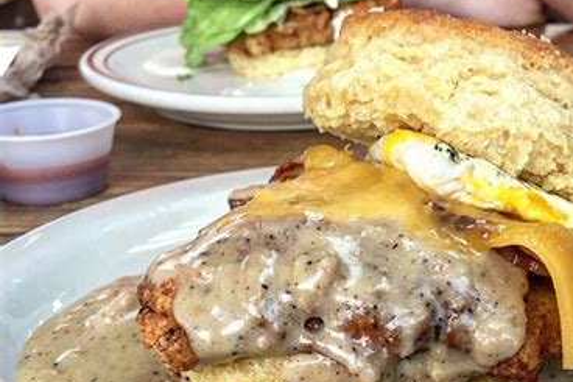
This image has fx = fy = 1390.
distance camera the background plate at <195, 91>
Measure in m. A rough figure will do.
0.66 m.
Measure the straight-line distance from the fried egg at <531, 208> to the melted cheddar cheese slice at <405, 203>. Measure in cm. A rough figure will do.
3 cm.
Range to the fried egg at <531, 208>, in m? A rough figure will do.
0.38 m.
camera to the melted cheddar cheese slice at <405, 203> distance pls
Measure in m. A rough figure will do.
0.38 m.
